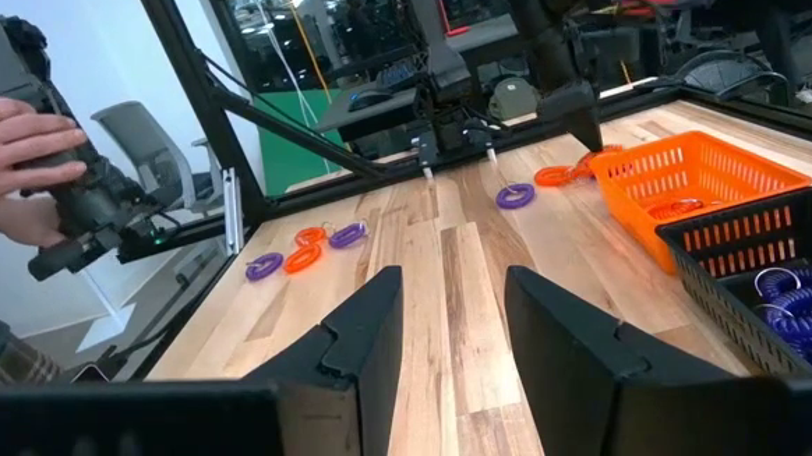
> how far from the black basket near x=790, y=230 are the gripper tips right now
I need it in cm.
32.1 centimeters
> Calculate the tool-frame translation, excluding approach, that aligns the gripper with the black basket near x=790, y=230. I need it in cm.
24.9 centimeters right; 7.0 centimeters down
